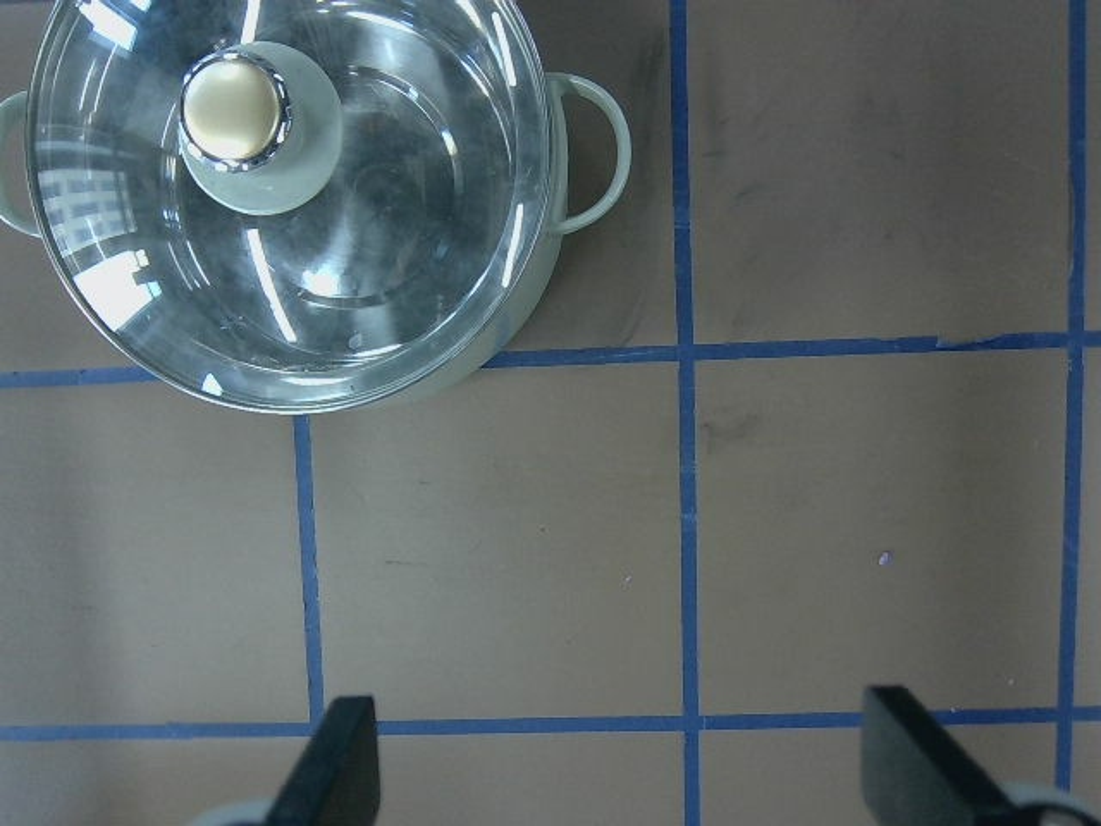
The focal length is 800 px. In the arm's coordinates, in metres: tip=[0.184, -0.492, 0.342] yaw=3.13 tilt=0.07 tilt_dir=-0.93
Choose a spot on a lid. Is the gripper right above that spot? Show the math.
Lid: at (346, 207)
Going straight down, the gripper lands at: (600, 486)
Error right in the picture ~ -0.129 m
Error up in the picture ~ 0.158 m
Picture right, in the arm's axes = (cos(yaw), sin(yaw)) = (cos(3.13), sin(3.13)) = (-1.000, 0.012)
Picture up, in the arm's axes = (-sin(yaw), cos(yaw)) = (-0.012, -1.000)
Move = error right * picture right + error up * picture up = -0.129 * (-1.000, 0.012) + 0.158 * (-0.012, -1.000) = (0.127, -0.160) m
New position = tip + move = (0.184, -0.492) + (0.127, -0.160) = (0.311, -0.652) m
Length of the move = sqrt(0.127**2 + (-0.160)**2) = 0.204 m
Lined up (within 0.02 m)? 0.204 >= 0.02, so no
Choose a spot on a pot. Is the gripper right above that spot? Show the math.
Pot: at (535, 276)
Going straight down, the gripper lands at: (600, 486)
Error right in the picture ~ -0.031 m
Error up in the picture ~ 0.118 m
Picture right, in the arm's axes = (cos(yaw), sin(yaw)) = (cos(3.13), sin(3.13)) = (-1.000, 0.012)
Picture up, in the arm's axes = (-sin(yaw), cos(yaw)) = (-0.012, -1.000)
Move = error right * picture right + error up * picture up = -0.031 * (-1.000, 0.012) + 0.118 * (-0.012, -1.000) = (0.030, -0.118) m
New position = tip + move = (0.184, -0.492) + (0.030, -0.118) = (0.214, -0.610) m
Length of the move = sqrt(0.030**2 + (-0.118)**2) = 0.122 m
Lined up (within 0.02 m)? 0.122 >= 0.02, so no
